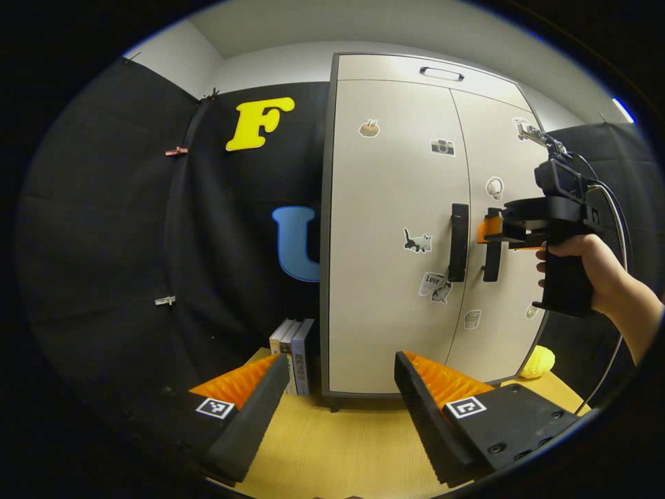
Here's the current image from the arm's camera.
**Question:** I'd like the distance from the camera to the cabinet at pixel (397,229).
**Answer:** Approx. 14.4 in.

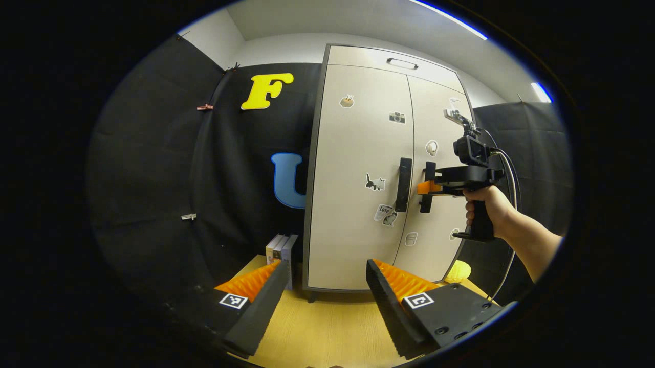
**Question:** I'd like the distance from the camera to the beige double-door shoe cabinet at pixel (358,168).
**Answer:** Approx. 15.5 in.

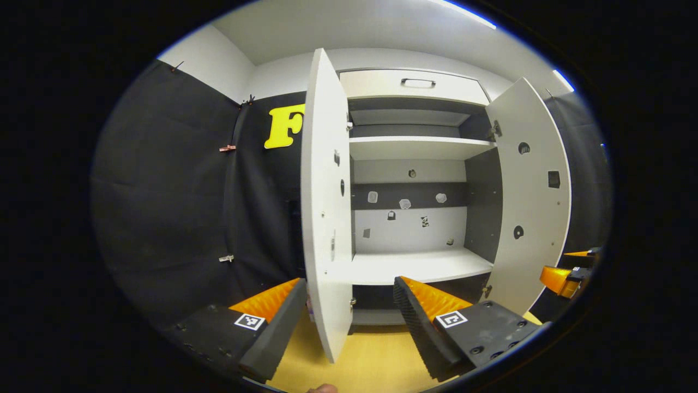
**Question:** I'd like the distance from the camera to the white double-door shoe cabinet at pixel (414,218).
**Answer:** Approx. 28.1 in.

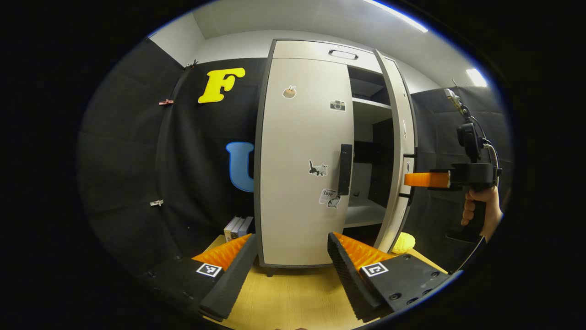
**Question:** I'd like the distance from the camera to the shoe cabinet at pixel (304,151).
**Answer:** Approx. 14.9 in.

